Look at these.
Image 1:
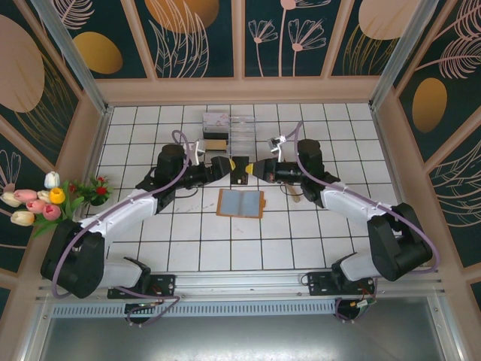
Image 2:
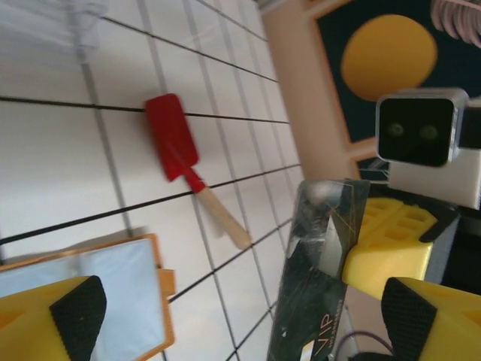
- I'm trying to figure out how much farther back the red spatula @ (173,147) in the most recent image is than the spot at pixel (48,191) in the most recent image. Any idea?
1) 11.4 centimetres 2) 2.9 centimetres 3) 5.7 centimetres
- 1
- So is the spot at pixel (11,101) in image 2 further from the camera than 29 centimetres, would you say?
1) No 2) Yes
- 1
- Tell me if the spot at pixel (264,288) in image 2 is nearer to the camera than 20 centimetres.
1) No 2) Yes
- 1
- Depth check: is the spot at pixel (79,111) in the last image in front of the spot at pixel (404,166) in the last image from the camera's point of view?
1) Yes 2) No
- 2
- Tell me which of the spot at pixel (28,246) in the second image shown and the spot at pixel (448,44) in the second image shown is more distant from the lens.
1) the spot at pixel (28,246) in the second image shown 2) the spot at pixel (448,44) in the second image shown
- 2
